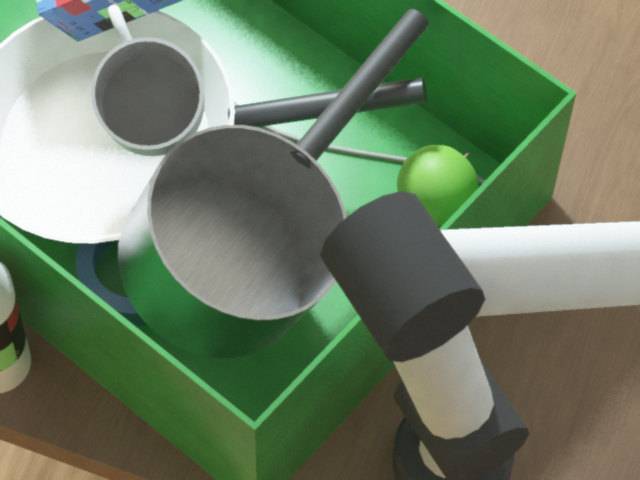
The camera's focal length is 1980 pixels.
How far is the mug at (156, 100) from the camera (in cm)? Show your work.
Real size ≈ 9.3 cm
Edges: (100, 63), (198, 128)
Size in pixels = √((198 − 100)² + (128 − 63)²) = 118 px
Distance from the camera = focal length × real size ÷ size in pixels = 1980 × 9.3 ÷ 118 = 156.1 cm
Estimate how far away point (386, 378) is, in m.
1.69
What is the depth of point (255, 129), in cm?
161.7
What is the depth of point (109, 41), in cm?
179.5
